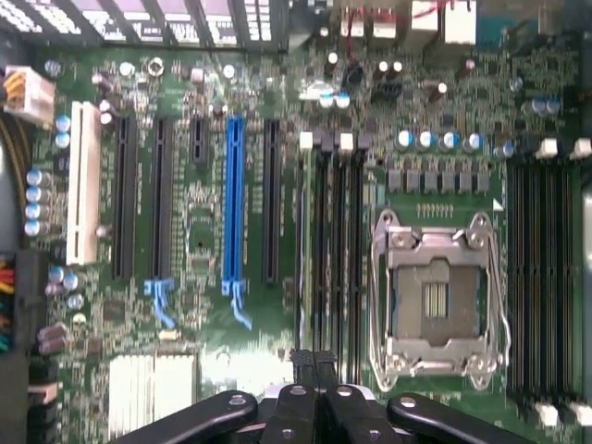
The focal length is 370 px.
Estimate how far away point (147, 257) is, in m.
0.20
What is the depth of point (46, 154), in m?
0.20
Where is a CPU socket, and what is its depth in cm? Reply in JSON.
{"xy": [437, 281], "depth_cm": 20.8}
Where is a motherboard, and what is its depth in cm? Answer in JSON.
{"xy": [241, 210], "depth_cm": 20.5}
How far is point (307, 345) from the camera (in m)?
0.20
